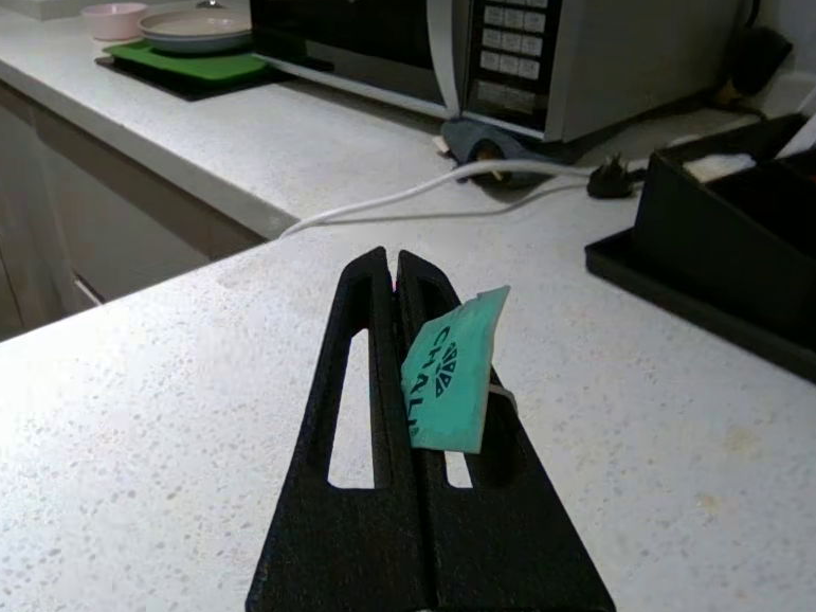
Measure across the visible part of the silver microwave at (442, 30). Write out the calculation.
Physical span ≈ 56.3 cm
Edge pixels: (254, 30), (732, 30)
Span in pixels = 732 − 254 = 478 px
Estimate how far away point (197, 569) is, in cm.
29.6
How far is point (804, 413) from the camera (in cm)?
36.9
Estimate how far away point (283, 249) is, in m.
0.54
